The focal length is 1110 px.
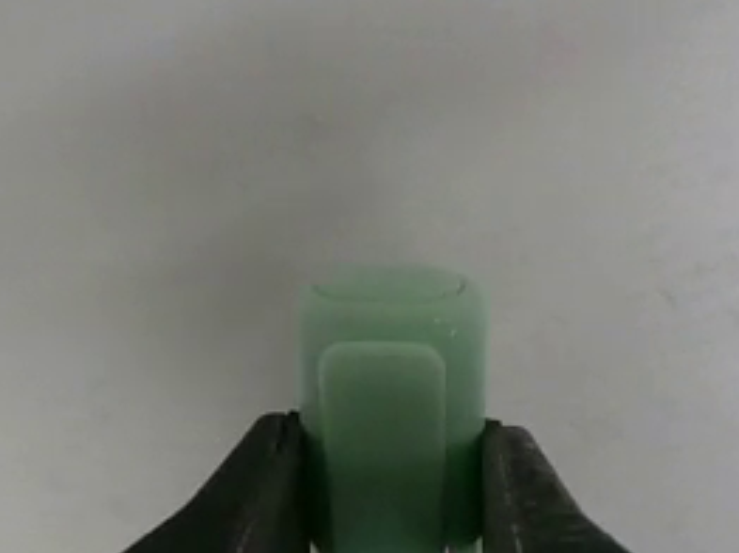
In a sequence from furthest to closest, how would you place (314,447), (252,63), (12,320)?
(12,320), (252,63), (314,447)

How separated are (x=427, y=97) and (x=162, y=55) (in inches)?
1.54

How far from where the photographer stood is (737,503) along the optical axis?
0.592 ft

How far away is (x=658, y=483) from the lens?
7.12 inches

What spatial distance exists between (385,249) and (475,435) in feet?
0.143

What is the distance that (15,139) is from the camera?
0.173 m

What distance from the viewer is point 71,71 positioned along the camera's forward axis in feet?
0.549

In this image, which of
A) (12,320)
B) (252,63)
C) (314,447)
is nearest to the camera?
(314,447)

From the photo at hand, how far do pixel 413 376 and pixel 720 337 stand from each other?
0.062m

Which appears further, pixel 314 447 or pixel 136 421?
pixel 136 421

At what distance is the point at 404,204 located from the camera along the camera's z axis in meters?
0.168

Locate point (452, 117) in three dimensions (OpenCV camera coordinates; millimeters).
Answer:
(12, -23, 162)

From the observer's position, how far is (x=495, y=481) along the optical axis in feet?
0.401

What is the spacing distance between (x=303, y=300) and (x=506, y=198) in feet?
0.140

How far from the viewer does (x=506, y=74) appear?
158 mm

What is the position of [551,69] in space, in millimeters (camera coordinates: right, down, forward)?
(26, -29, 157)

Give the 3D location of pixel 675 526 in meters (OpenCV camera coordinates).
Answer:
(0.052, 0.043, 0.184)

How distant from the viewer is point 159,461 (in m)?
0.192

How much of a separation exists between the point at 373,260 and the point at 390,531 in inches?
1.90

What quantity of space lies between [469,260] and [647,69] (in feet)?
0.128

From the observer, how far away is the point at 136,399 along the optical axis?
188 millimetres

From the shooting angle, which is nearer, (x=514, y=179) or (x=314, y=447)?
(x=314, y=447)
